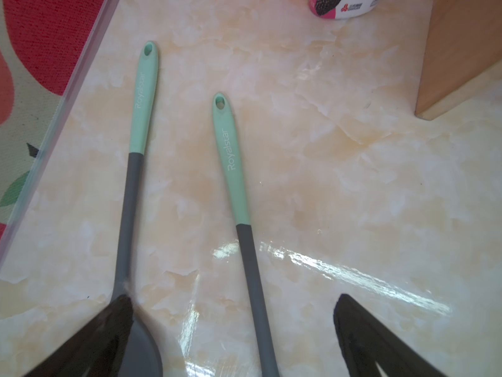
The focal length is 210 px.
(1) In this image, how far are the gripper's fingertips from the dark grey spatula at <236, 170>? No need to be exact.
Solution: 0.10 meters from the fingertips.
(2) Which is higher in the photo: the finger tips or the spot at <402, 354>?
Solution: In the photo, the finger tips appear higher than the spot at <402, 354>.
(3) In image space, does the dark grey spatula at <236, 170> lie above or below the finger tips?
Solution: In the image, the dark grey spatula at <236, 170> is above the finger tips.
